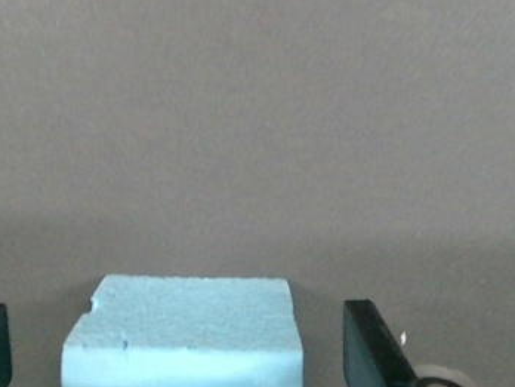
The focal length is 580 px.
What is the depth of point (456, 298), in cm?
18.0
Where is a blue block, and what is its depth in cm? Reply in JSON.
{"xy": [181, 383], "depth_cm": 14.1}
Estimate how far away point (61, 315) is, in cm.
18.5
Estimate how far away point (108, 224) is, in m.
0.183
